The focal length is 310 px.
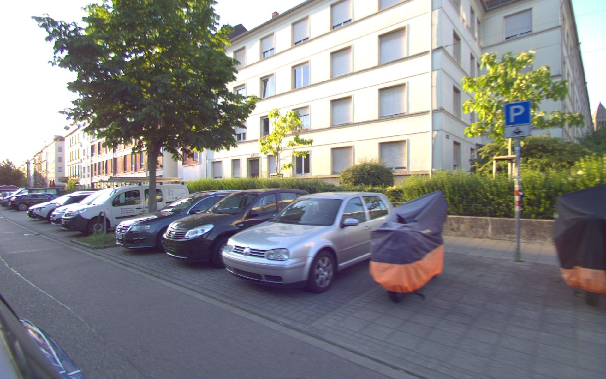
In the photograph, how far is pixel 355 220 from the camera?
5.08 m

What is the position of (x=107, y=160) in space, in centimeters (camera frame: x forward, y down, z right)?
(5292, -452, -3203)

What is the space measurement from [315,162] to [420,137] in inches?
277

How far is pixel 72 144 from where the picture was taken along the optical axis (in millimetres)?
73689

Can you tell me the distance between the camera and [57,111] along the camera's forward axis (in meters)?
9.90

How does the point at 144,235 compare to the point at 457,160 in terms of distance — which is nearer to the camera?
the point at 144,235

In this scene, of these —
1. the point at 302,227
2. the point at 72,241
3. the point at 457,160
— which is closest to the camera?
the point at 302,227

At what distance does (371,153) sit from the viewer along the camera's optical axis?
18333 millimetres

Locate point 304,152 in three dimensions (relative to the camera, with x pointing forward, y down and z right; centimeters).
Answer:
(1893, -213, 36)

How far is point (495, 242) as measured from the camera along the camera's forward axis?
8017mm

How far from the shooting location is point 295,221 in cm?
549

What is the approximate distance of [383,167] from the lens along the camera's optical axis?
15350 millimetres

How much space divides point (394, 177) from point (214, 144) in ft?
29.8

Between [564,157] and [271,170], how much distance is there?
17198mm

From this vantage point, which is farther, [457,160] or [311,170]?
[311,170]

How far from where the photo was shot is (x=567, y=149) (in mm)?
12612

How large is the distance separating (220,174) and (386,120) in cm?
1642

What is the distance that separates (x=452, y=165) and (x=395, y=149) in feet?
10.2

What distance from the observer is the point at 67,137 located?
254ft

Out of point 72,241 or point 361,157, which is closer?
point 72,241

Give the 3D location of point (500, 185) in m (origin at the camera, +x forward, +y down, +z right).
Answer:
(8.36, -0.08, 5.36)

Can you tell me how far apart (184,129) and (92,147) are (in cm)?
6277

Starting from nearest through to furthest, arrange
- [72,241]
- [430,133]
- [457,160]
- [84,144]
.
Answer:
[72,241], [430,133], [457,160], [84,144]
